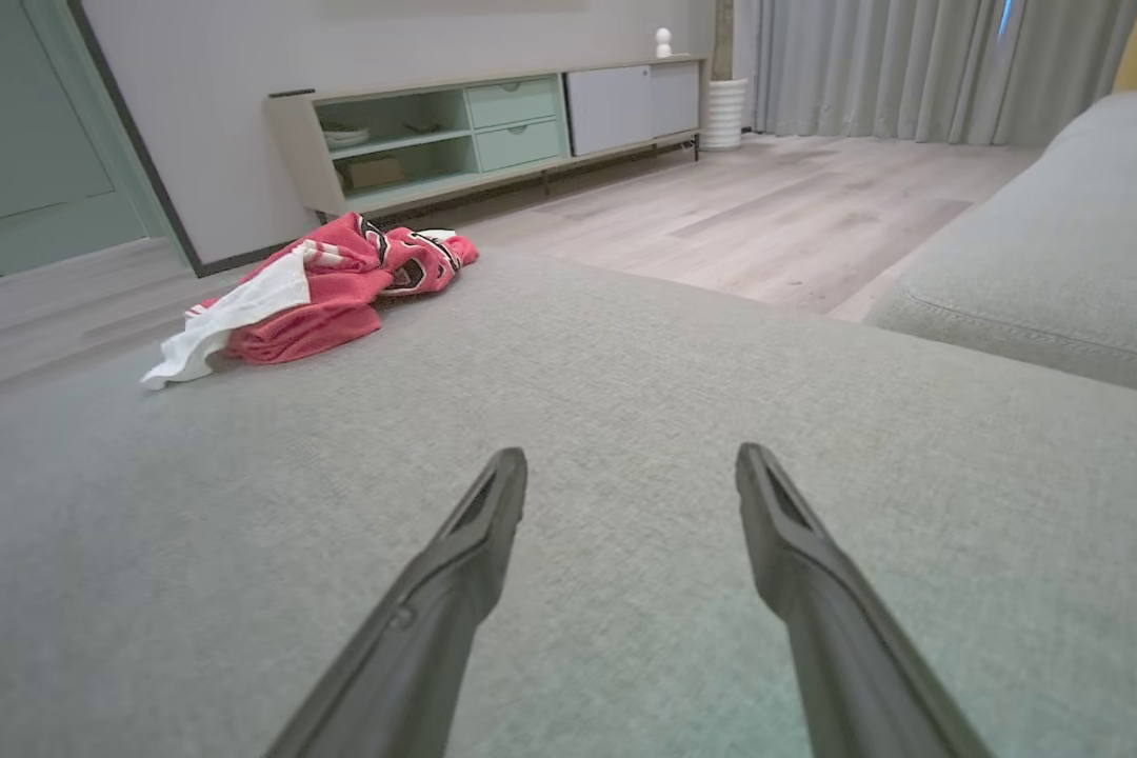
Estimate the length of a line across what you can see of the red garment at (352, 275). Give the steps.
Physical span ≈ 15.2 cm
Endpoints: (228, 346), (422, 236)
Span in pixels = √((422 − 228)² + (346 − 236)²) = 223 px
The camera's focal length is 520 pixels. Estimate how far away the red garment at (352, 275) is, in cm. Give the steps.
Depth = focal length × physical span ÷ span in pixels = 520 × 15.2 ÷ 223 = 35.4 cm
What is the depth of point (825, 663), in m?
0.07
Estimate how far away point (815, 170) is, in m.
2.52
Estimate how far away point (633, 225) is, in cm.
195.0
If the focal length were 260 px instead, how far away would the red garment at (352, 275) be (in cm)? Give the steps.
Depth = focal length × physical span ÷ span in pixels = 260 × 15.2 ÷ 223 = 17.7 cm
